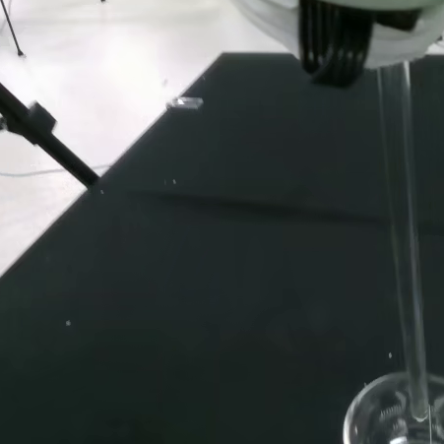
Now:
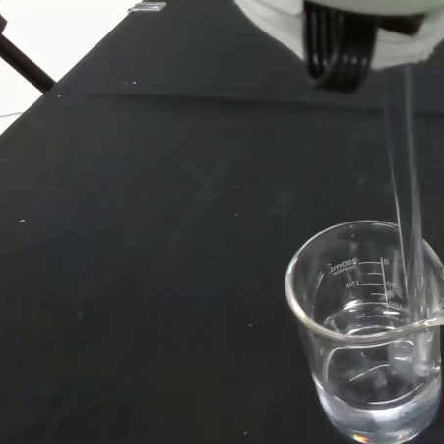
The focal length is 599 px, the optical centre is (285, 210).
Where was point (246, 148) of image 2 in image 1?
[283, 258]
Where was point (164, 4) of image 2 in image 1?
[201, 101]
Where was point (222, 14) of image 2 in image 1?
[256, 115]
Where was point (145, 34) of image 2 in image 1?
[183, 132]
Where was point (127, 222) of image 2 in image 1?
[169, 331]
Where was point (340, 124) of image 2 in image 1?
[372, 238]
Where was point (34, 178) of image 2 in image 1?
[79, 279]
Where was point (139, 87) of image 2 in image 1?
[178, 187]
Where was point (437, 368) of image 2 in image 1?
out of view
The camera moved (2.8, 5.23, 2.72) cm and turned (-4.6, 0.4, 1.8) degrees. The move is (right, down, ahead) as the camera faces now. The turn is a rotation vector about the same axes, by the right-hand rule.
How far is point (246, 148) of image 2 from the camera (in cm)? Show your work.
Same point in image 1: (283, 258)
Lens distortion: small
Corrected for the turn = (283, 258) rotated by (4.6, -0.4, -1.8) degrees = (280, 210)
Parallax in y = 210 - 148 = 62 px
Pixels from centre = 210 - 210 = 0 px
Depth = (focal length * move down - pixels from centre * move ahead) / parallax = (599 * 5.23 - 0 * 2.72) / 62 = (3132.77 - 0) / 62 = 3132.77 / 62 = 50.5 cm
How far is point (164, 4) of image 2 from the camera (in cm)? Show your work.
Same point in image 1: (201, 101)
Lens distortion: small
Corrected for the turn = (201, 101) rotated by (4.6, -0.4, -1.8) degrees = (191, 53)
Parallax in y = 53 - 4 = 49 px
Pixels from centre = 53 - 210 = -157 px
Depth = (focal length * move down - pixels from centre * move ahead) / parallax = (599 * 5.23 - (-157) * 2.72) / 49 = (3132.77 - (-427.04)) / 49 = 3559.81 / 49 = 72.6 cm
